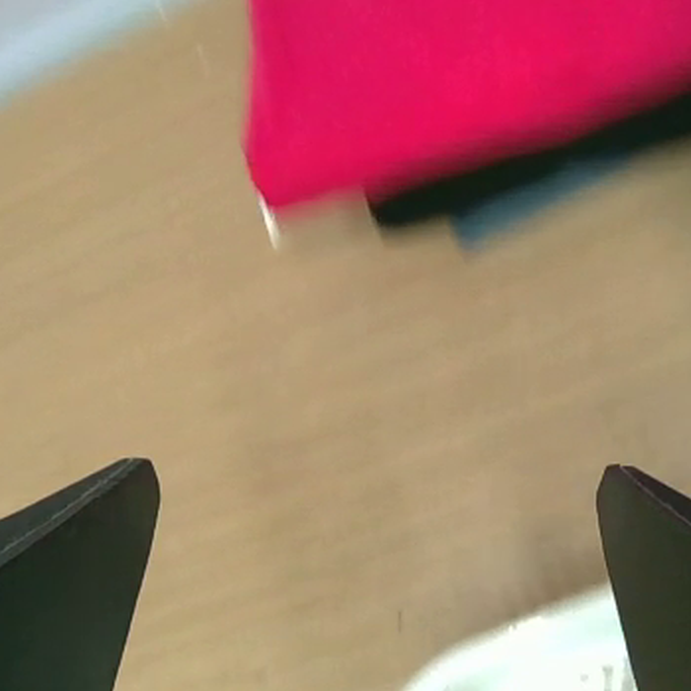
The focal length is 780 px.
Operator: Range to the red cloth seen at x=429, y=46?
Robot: The depth is 366 mm.
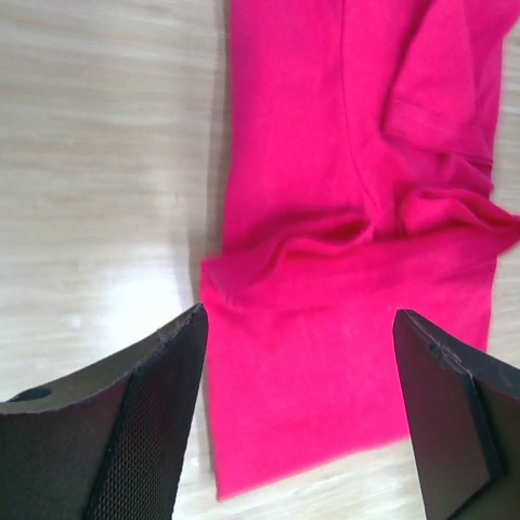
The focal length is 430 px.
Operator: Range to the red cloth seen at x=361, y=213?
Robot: The depth is 283 mm.
